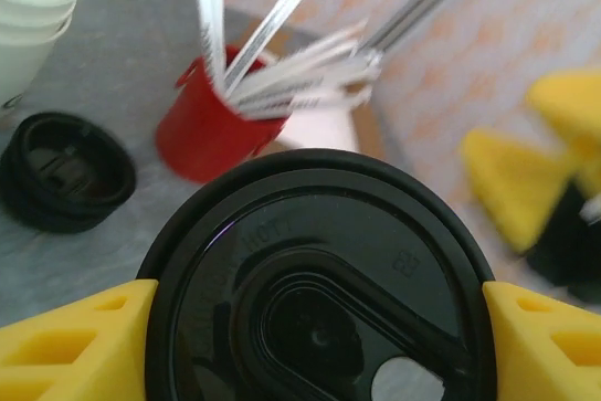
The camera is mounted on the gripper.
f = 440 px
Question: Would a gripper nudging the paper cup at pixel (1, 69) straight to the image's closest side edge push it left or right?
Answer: left

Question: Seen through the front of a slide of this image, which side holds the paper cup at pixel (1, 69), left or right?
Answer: left

